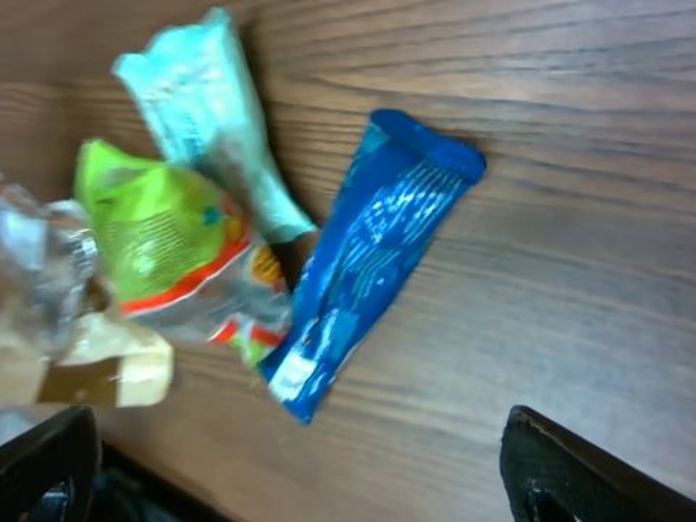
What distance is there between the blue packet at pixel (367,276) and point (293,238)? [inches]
2.4 in.
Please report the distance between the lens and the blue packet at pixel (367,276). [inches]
8.5 in.
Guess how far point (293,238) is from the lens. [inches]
10.3 in.
